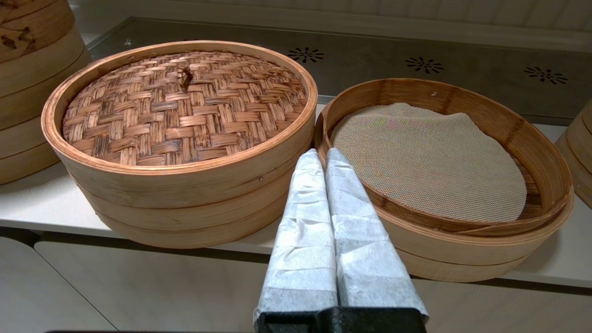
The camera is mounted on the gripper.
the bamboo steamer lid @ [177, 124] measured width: 22.4 centimetres
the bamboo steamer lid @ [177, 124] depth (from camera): 28.1 centimetres
